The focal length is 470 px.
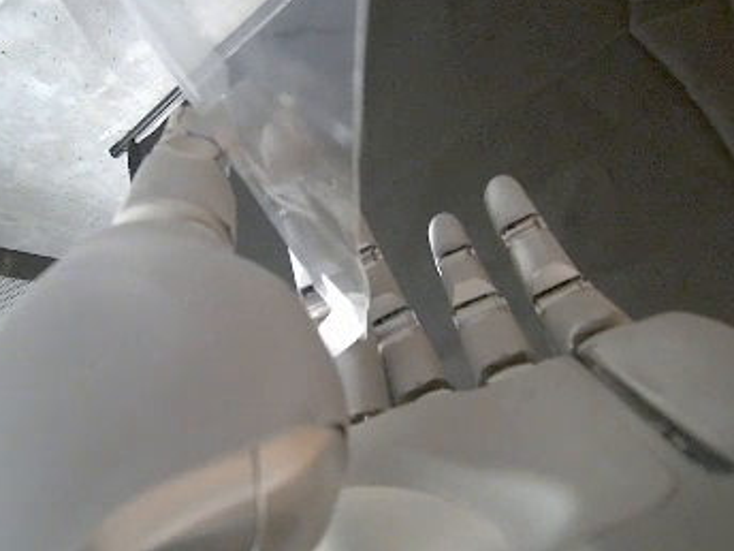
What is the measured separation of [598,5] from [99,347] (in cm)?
59.8

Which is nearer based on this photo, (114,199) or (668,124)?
(668,124)

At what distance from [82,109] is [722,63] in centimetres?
105.8

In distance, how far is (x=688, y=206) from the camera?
43.4 cm

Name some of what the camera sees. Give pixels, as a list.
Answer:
- screen protector (301, 90)

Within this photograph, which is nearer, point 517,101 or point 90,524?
point 90,524

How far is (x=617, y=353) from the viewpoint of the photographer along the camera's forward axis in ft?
0.245

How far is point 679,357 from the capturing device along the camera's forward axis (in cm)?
7.0

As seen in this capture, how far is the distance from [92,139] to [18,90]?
0.545 feet

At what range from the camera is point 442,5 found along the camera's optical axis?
609 mm

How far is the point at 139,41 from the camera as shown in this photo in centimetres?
87.8

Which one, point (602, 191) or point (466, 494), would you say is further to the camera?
point (602, 191)

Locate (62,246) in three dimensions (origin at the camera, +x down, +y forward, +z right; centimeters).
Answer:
(-7.6, 137.3, -88.1)

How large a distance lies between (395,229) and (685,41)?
333 mm

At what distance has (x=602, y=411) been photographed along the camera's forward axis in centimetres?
6.5

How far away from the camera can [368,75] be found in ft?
2.124

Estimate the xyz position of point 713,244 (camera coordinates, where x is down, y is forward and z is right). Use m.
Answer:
(-0.025, 0.420, 0.305)

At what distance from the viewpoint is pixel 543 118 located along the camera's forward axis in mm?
512
